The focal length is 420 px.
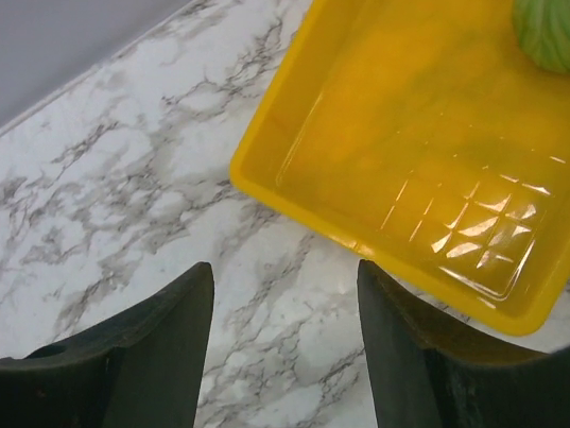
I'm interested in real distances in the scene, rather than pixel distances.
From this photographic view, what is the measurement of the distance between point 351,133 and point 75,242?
12.74 inches

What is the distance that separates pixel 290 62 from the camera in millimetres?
330

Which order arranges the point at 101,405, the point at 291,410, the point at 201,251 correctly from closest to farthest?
1. the point at 101,405
2. the point at 291,410
3. the point at 201,251

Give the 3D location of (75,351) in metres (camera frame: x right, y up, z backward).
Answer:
(-0.038, -0.025, -0.076)

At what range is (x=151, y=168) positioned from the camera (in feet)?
1.452

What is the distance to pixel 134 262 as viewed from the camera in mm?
435

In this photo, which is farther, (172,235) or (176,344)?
(172,235)

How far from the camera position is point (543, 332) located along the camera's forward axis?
29.7 centimetres

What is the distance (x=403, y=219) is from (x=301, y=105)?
131 mm

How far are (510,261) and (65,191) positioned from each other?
1.509 feet

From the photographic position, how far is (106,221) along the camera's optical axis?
455mm

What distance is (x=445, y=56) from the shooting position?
345 mm

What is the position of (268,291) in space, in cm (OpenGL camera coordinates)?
(-1.5, -7.0, -37.8)

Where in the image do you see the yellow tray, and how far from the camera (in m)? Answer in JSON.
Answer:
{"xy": [415, 172], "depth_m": 0.342}

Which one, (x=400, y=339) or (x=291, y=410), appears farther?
(x=291, y=410)

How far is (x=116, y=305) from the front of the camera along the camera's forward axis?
0.437m

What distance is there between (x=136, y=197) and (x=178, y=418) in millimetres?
370

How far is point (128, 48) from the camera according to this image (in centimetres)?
47.5
